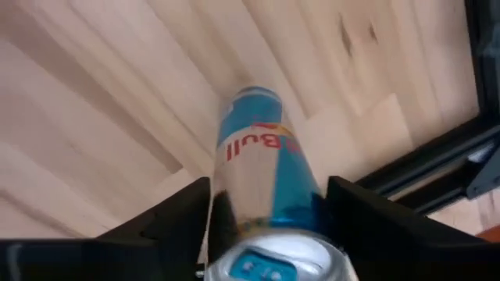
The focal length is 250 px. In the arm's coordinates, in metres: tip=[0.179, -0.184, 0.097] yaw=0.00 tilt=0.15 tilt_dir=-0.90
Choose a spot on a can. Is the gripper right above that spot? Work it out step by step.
Can: pixel (278, 246)
Where the gripper would land: (272, 184)
Gap right in the picture ≈ -0.004 m
Gap up in the picture ≈ 0.004 m
Picture right, in the arm's axes = (cos(yaw), sin(yaw)) = (cos(0.00), sin(0.00)) = (1.000, 0.000)
Picture up, in the arm's axes = (-sin(yaw), cos(yaw)) = (0.000, 1.000)
Move = gap right × picture right + gap up × picture up = -0.004 × (1.000, 0.000) + 0.004 × (0.000, 1.000) = (-0.004, 0.004) m
Goal = tip + move = (0.179, -0.184) + (-0.004, 0.004) = (0.175, -0.180) m
Length of the move = √((-0.004)² + 0.004²) = 0.006 m
Lined up (within 0.02 m)? 0.006 < 0.02, so yes
